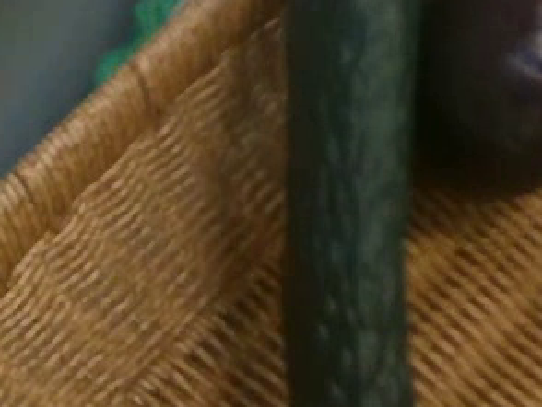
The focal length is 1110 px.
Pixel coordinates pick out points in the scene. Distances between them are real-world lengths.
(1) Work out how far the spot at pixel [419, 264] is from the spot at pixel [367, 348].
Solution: 0.087 m
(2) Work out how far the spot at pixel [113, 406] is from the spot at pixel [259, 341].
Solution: 0.050 m
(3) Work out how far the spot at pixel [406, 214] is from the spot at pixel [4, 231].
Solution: 0.111 m
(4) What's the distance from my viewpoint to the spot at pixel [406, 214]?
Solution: 0.292 m
